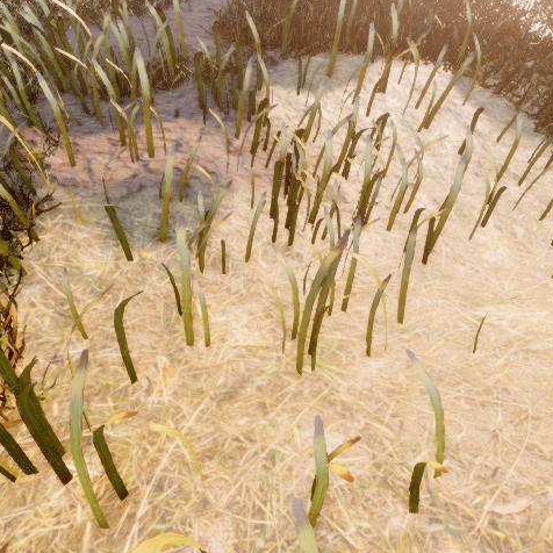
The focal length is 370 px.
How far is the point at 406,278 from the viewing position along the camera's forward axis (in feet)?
10.2

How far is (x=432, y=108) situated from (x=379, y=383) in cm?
486

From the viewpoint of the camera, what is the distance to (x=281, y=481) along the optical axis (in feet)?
6.50

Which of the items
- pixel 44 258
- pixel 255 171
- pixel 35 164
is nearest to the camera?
pixel 44 258

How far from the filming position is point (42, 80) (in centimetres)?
399

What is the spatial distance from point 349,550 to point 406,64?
6922mm

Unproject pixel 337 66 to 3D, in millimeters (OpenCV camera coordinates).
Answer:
(1082, -3573, 6766)

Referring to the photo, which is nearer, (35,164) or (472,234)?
(35,164)

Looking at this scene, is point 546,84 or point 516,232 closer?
point 516,232

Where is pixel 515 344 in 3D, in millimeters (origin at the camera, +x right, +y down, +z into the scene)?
(1911, 549, 2829)

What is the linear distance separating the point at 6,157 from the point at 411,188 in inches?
197

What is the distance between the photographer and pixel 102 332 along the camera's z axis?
317 centimetres

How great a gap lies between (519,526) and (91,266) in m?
3.83

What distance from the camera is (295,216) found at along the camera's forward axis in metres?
3.96

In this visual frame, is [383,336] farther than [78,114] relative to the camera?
No

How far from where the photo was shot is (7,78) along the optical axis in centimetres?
478

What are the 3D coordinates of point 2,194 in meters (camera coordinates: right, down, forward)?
(-2.32, -0.67, 3.38)

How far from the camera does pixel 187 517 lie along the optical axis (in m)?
1.82

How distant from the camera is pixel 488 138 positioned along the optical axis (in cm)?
602

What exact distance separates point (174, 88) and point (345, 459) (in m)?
5.75

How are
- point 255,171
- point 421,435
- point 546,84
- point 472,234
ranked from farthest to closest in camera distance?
point 546,84 → point 255,171 → point 472,234 → point 421,435

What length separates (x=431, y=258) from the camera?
170 inches

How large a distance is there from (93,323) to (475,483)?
3072mm
